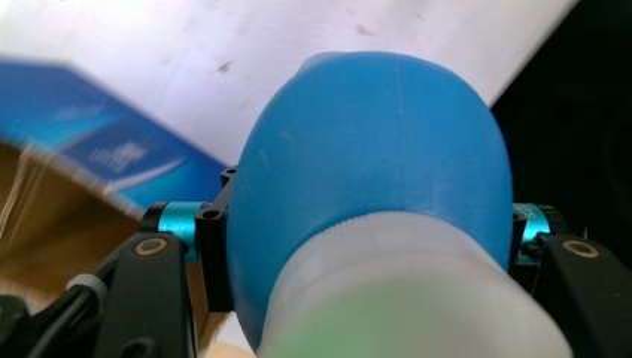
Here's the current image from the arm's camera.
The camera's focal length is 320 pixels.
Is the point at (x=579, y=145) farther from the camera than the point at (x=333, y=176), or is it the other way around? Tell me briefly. The point at (x=579, y=145), by depth.
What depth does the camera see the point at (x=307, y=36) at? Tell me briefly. The point at (x=307, y=36) sits about 0.325 metres away.
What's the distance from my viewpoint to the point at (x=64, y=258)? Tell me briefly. Close to 0.251 metres.
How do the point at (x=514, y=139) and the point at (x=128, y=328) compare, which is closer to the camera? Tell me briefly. The point at (x=128, y=328) is nearer the lens.
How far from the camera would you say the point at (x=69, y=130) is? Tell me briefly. 0.216 metres from the camera.
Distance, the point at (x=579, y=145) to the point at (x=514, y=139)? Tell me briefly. approx 0.067 metres
